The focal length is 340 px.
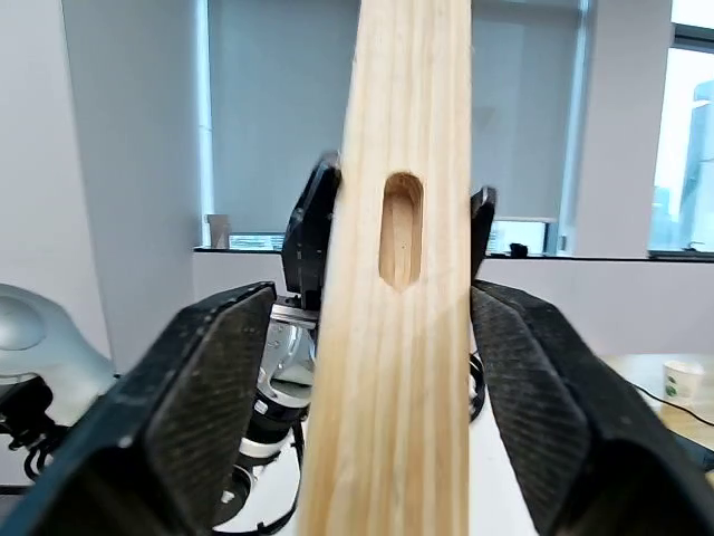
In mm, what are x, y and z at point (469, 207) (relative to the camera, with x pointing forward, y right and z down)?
(100, 31, -21)

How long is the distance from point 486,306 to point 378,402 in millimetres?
37

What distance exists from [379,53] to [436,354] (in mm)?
99

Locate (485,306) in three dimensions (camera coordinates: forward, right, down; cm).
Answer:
(9.0, 3.3, 0.7)

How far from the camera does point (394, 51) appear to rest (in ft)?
0.37

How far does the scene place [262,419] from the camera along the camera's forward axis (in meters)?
0.28

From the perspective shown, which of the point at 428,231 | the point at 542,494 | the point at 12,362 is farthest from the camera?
the point at 12,362

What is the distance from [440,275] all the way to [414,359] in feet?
0.08

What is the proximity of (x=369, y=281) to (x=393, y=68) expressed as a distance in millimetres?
73

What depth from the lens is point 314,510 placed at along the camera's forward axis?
80mm

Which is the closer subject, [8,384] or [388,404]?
[388,404]

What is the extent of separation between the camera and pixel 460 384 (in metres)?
0.09

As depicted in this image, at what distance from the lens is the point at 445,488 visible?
0.266ft

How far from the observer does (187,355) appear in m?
0.06

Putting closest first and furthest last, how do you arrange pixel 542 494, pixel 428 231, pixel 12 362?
pixel 542 494 → pixel 428 231 → pixel 12 362

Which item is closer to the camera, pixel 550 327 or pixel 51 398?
pixel 550 327

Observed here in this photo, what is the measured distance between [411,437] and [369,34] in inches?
4.95

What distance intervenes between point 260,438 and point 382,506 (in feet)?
0.78

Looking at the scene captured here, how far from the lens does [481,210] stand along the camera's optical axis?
0.10 metres

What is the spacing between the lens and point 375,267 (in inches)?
3.86

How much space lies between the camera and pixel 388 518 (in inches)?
3.15

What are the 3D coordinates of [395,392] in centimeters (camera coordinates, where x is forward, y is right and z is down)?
(8.2, 0.8, 2.7)

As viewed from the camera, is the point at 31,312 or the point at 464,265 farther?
the point at 31,312
